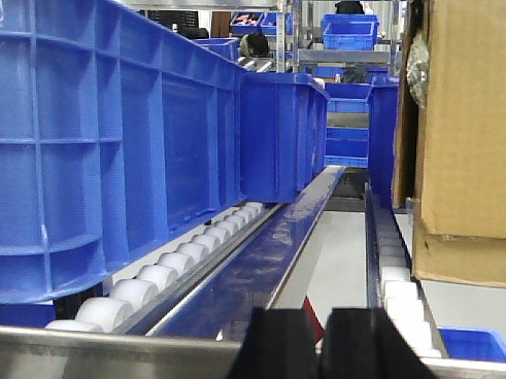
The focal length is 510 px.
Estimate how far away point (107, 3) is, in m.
0.289
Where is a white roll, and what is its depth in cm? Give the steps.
Position in the image: (106, 311)
Edges: (83, 302), (124, 320)
Span in the image = sqrt((124 - 83)**2 + (320 - 302)**2) = 45 px
Real span ~ 2.6 cm
Distance = focal length * real span / span in the image = 510 * 2.6 / 45 = 29.5 cm
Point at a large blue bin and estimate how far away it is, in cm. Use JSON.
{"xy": [282, 112], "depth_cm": 65.9}
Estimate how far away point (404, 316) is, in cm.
31.0
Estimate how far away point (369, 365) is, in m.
0.091
